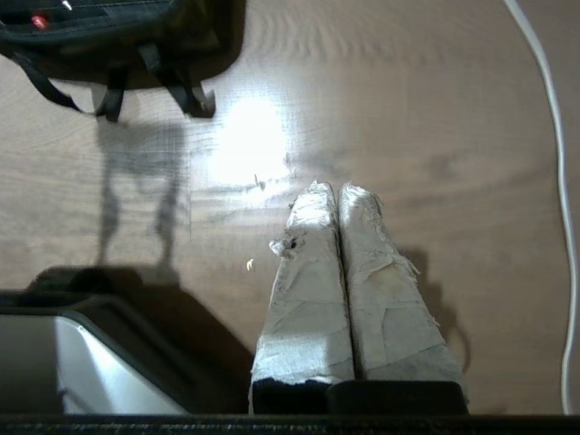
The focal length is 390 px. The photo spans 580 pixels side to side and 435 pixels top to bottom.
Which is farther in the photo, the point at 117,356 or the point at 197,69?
the point at 197,69

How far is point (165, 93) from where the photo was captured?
1.944ft

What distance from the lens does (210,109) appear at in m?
0.591

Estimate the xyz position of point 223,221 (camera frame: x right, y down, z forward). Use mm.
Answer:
(-101, 6, 597)

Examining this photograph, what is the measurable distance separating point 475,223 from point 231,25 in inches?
18.56

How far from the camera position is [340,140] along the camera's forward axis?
583 mm

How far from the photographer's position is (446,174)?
0.574m

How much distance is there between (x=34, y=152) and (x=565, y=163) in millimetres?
805

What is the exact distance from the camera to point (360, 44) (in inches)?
22.69

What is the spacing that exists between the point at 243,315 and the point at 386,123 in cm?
36.3

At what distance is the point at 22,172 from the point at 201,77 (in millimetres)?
315

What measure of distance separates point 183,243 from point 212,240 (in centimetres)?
4.5

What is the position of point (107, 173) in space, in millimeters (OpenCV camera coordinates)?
(-280, -68, 603)

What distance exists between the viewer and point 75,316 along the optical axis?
0.337 m

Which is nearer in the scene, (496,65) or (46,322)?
(46,322)

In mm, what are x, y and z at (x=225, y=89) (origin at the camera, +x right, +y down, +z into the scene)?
(-98, -193, 589)

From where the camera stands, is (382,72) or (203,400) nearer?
(203,400)

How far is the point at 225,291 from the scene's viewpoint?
60.1 cm

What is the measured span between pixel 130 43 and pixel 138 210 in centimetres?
24.3

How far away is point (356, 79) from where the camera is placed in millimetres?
579

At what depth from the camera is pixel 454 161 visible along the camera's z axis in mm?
572
